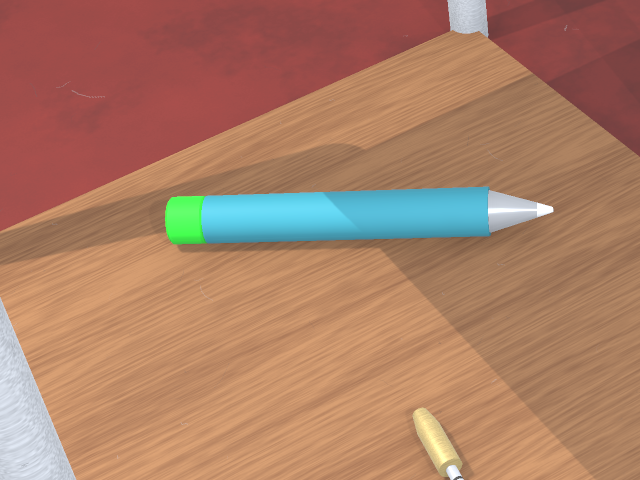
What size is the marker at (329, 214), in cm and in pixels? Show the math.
True span ≈ 14.1 cm
Edge pixels: (165, 219), (552, 209)
Span in the image = √((552 − 165)² + (219 − 209)²) = 387 px
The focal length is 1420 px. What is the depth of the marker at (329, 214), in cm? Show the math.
Distance = focal length × true span ÷ span in the image = 1420 × 14.1 ÷ 387 = 51.7 cm
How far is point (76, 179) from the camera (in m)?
0.587
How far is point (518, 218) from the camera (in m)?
0.505
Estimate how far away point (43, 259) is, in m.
0.541
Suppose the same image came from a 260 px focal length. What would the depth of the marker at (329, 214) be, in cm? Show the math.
Distance = focal length × true span ÷ span in the image = 260 × 14.1 ÷ 387 = 9.5 cm
